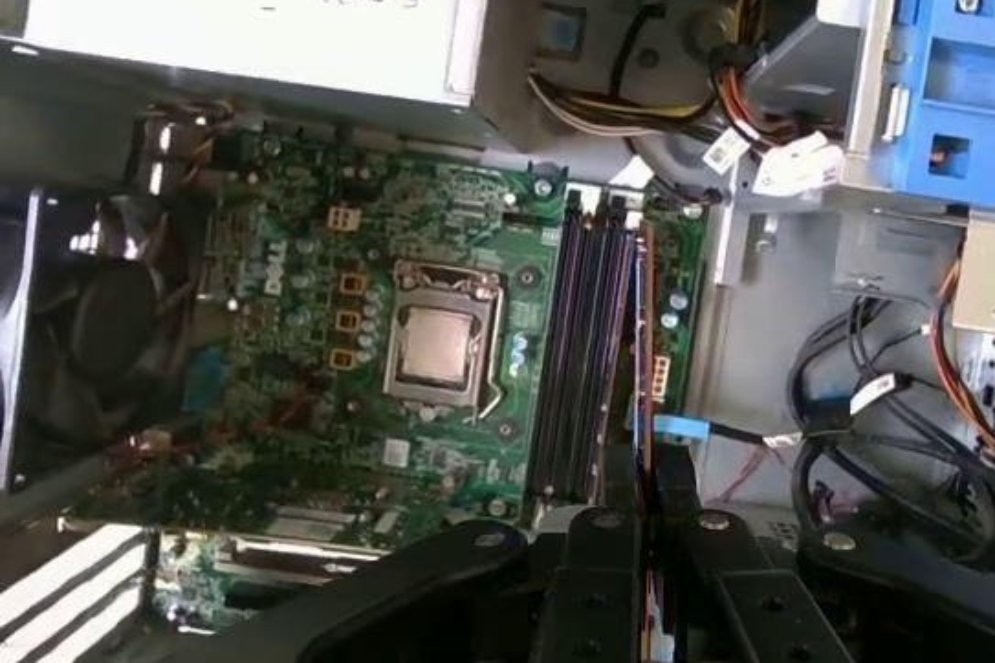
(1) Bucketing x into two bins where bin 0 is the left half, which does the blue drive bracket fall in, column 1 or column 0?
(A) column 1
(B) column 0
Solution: (A)
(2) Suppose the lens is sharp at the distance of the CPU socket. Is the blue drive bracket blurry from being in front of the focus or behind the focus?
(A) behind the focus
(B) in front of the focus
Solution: (B)
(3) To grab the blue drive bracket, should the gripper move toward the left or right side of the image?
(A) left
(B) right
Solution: (B)
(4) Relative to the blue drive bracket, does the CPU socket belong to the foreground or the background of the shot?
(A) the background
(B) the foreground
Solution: (A)
